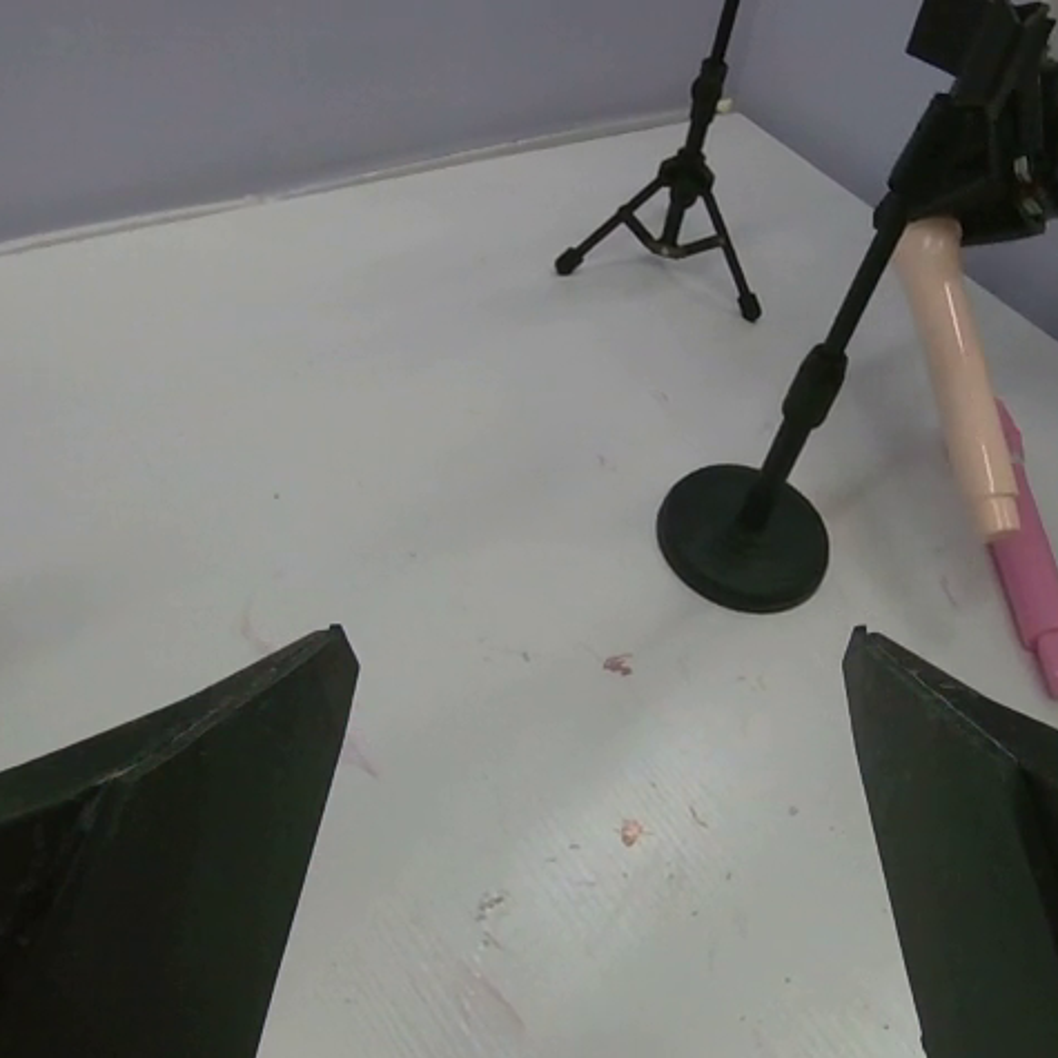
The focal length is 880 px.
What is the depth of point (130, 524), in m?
0.46
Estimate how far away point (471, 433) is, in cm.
56.1
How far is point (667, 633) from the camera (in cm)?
49.4
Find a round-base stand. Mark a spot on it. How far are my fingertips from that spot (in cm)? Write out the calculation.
Where the fingertips would meet: at (596, 655), depth ≈ 14.9 cm
Round-base stand: at (769, 569), depth ≈ 52.3 cm
Forward = object depth - fingertip depth = 52.3 - 14.9 = 37.4 cm
Right of the fingertips ≈ 8.7 cm
Down from the fingertips ≈ -0.4 cm
Straight-line distance = √(forward² + right² + down²) = √(37.4² + 8.7² + (-0.4)²) = 38.4 cm
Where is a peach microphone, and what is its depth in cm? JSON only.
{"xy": [927, 257], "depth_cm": 52.5}
